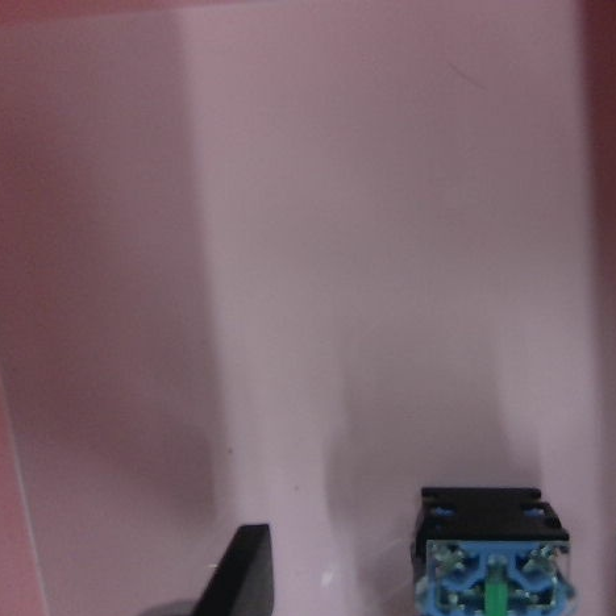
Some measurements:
What's the left-right separation from the fingertips to the yellow-capped black push-button at pixel (x=494, y=567)? Report lengths in cm.
Right 1.0 centimeters

